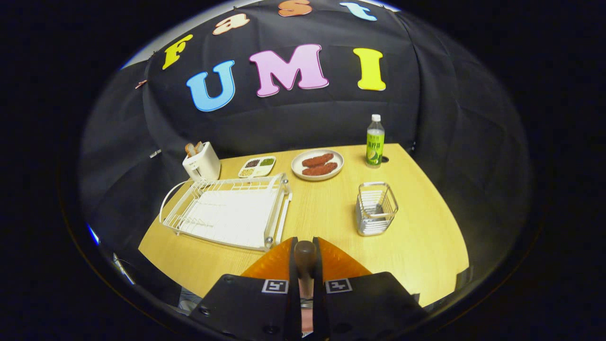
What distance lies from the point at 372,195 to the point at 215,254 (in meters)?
0.46

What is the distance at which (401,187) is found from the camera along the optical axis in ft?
1.39

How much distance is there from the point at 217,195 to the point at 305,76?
70.9cm

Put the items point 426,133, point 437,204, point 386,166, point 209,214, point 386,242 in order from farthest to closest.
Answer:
point 426,133, point 386,166, point 209,214, point 437,204, point 386,242

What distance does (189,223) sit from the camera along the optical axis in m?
0.42

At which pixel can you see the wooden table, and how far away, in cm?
[417, 237], 27.4 cm

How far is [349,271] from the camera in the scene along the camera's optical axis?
0.08 m

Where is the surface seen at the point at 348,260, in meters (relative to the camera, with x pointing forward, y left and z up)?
(0.091, -0.029, -0.068)

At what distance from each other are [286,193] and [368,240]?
0.941 feet

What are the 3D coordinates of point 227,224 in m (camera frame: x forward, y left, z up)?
(0.405, 0.240, -0.167)

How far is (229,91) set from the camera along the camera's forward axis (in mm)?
595

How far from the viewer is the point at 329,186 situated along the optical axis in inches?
19.12

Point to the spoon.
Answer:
(305,253)

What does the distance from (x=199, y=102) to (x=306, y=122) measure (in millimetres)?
632

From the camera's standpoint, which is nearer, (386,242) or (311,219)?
(386,242)

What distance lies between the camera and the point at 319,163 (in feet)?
1.91

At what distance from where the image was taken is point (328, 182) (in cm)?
50.3

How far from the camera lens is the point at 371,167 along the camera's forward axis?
1.737 feet

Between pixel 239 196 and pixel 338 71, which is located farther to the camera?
pixel 338 71
